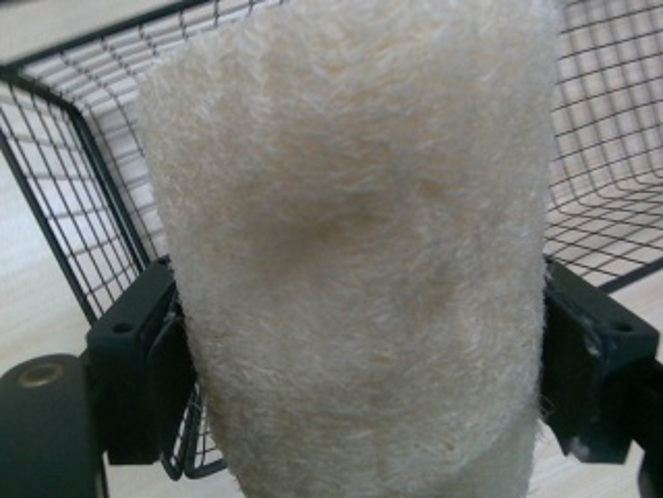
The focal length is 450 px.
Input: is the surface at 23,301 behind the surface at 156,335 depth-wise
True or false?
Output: true
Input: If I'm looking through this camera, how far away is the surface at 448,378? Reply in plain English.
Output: Around 6.3 centimetres.
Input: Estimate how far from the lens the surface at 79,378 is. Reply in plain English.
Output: Roughly 6.1 centimetres from the viewpoint.
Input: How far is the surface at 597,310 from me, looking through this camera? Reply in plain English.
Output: 7.5 centimetres from the camera.
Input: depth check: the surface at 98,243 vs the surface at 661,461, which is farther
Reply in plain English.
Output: It would be the surface at 98,243.
